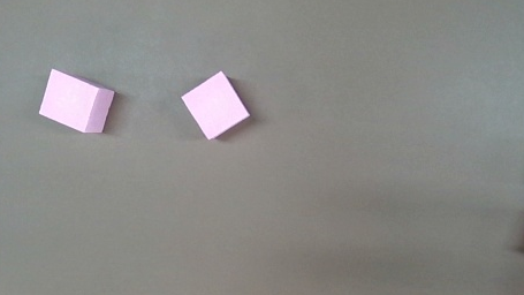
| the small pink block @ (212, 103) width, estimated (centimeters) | 6 |
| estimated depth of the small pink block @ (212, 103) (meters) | 0.56 |
